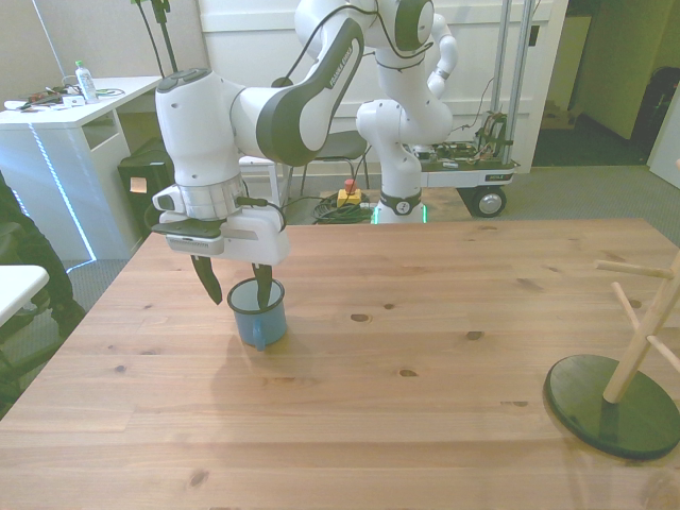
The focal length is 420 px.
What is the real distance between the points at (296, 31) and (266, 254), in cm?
36.2
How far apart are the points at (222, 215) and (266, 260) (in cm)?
8.7
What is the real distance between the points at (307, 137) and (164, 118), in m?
0.17
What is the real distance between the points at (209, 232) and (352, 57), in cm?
32.7
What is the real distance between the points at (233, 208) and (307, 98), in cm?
17.5
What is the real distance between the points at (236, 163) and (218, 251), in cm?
13.5
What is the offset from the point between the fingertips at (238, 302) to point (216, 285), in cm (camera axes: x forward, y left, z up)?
0.3, 3.8, 2.8
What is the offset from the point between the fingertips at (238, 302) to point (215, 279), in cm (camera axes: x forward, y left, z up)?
-0.1, 3.8, 3.7
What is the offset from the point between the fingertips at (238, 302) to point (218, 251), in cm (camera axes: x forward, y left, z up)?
-7.0, 1.3, 8.3
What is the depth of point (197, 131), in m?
0.50
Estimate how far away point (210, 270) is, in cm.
67.0
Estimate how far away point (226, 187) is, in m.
0.55
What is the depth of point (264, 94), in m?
0.54
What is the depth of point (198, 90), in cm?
48.9
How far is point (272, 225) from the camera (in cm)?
56.7
